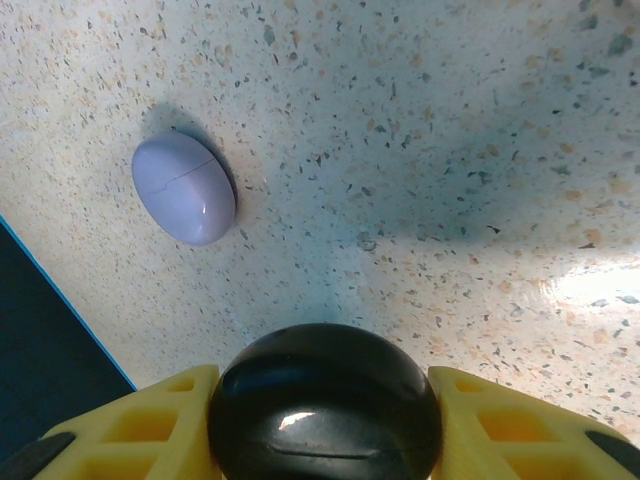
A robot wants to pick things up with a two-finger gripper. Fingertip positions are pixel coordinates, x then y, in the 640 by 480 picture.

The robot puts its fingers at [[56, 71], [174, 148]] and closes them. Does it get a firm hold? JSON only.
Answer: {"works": false, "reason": "finger_hits_object"}

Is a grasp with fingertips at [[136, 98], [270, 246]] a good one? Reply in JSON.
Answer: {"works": true}

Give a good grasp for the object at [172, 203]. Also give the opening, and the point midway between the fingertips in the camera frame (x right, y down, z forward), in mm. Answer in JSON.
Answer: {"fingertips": [[150, 106], [239, 254]], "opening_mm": 71, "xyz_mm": [-53, -25, 166]}

